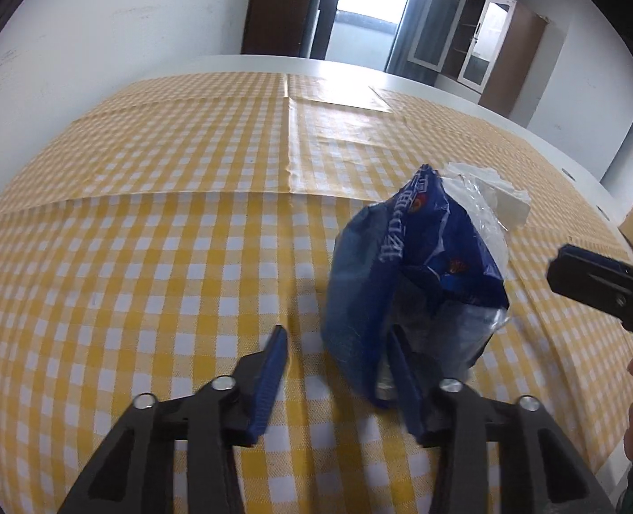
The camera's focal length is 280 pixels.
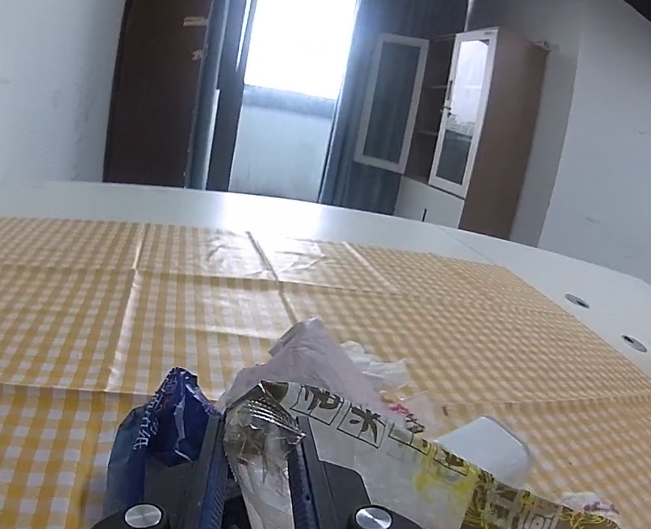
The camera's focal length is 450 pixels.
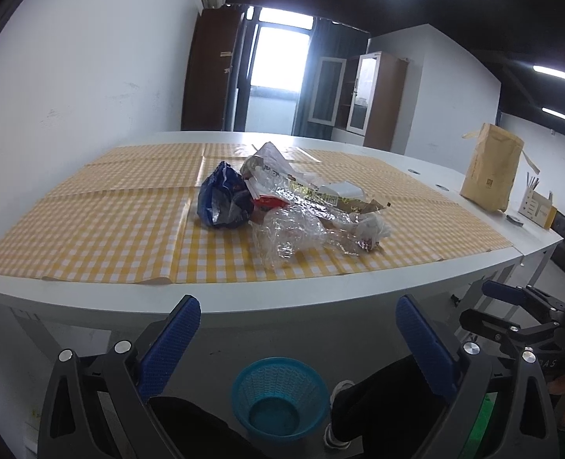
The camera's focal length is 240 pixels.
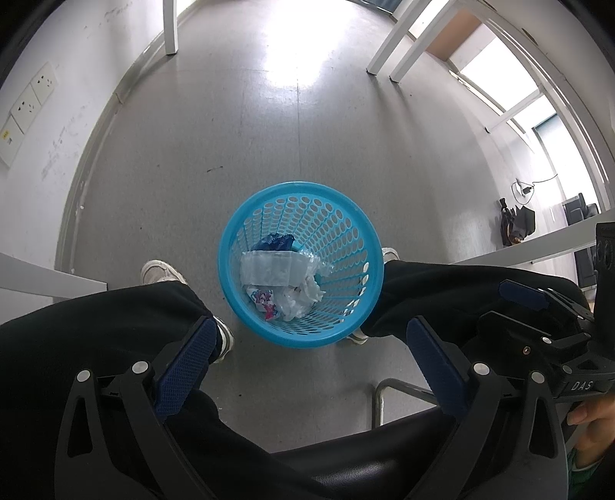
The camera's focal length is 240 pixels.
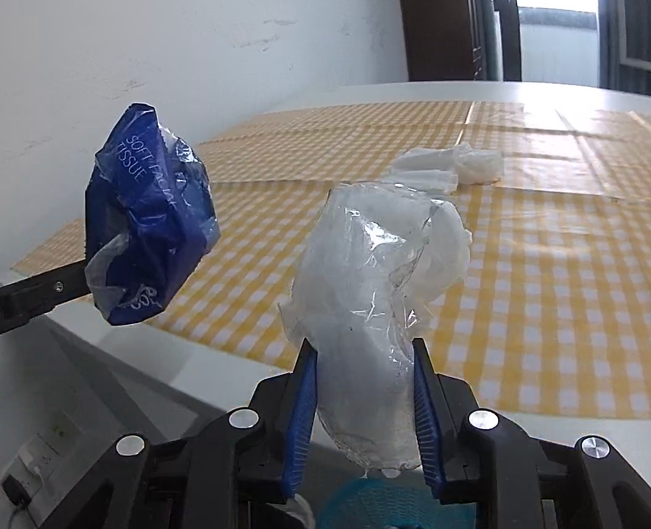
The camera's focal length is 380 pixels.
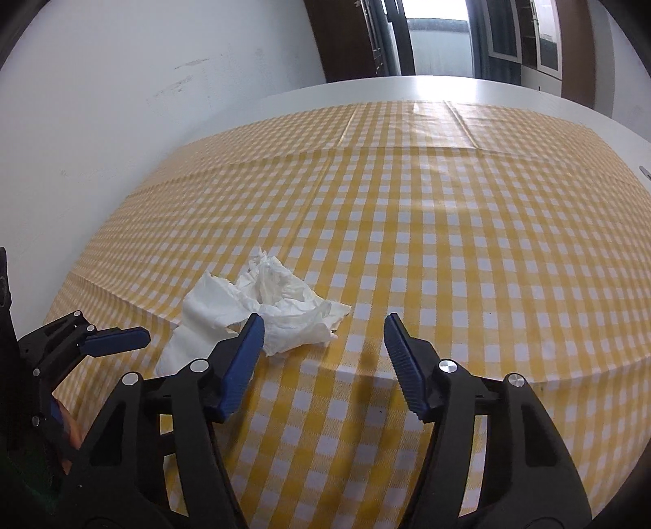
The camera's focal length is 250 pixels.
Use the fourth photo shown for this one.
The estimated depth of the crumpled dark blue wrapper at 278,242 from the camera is 47.6 cm.
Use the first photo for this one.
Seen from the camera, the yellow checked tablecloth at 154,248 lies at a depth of 15.2 cm.
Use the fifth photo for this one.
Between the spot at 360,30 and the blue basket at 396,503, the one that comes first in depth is the blue basket at 396,503.
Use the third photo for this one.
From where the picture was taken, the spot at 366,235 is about 32.0 cm away.
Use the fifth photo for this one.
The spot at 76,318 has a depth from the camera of 29.5 cm.
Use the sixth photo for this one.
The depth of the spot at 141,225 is 35.0 cm.
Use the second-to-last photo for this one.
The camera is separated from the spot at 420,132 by 57.1 cm.
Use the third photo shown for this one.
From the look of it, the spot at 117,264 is 23.0 cm from the camera.
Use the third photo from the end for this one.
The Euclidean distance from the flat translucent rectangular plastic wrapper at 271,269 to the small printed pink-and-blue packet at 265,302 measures 7.0 cm.
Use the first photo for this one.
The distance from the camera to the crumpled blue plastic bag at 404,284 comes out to 11.3 cm.
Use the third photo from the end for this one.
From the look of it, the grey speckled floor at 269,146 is 65.4 cm from the camera.
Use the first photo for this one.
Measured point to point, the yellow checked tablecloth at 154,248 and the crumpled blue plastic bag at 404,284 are 14.6 cm apart.
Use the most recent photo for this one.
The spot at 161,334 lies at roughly 18.5 cm from the camera.
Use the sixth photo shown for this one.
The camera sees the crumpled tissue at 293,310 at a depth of 14.1 cm.
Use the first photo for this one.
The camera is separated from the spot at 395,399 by 10.7 cm.
